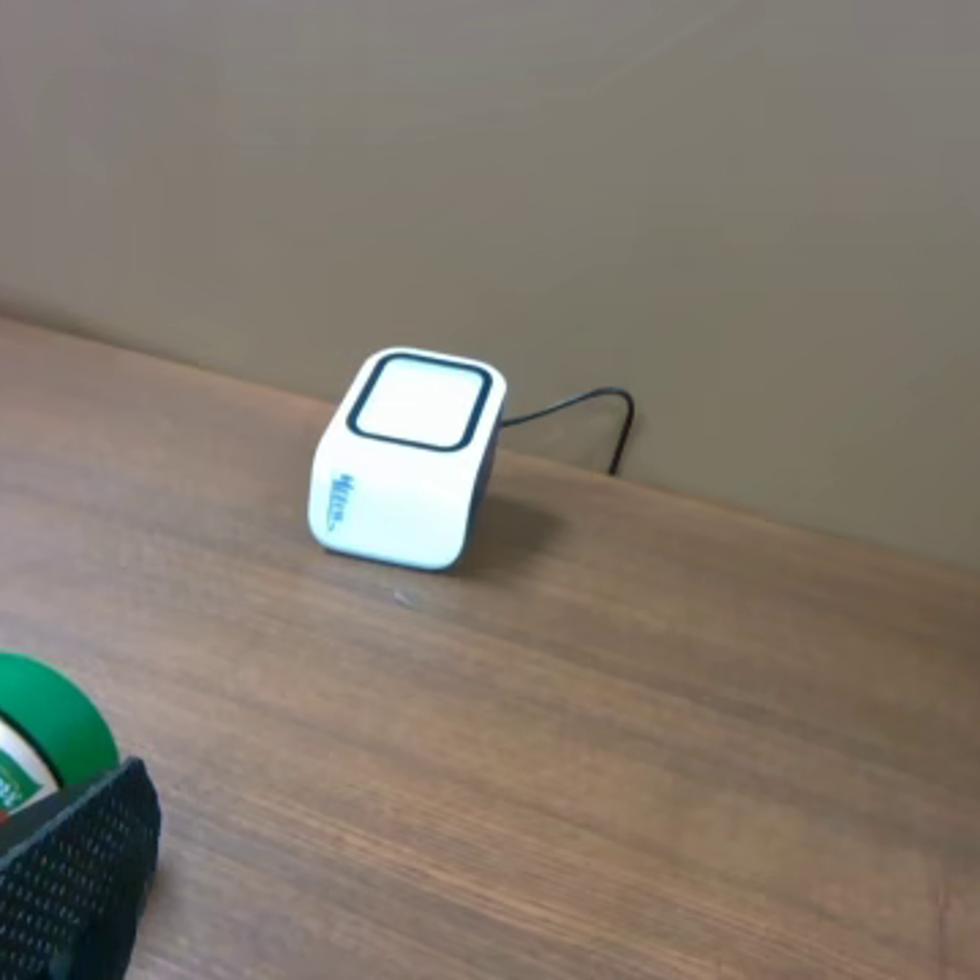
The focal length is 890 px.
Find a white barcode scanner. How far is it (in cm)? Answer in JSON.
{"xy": [406, 447], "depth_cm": 48.7}
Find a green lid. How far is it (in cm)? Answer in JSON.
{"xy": [6, 681], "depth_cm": 27.3}
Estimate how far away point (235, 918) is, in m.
0.286
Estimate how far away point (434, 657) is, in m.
0.428
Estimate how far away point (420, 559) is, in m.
0.492
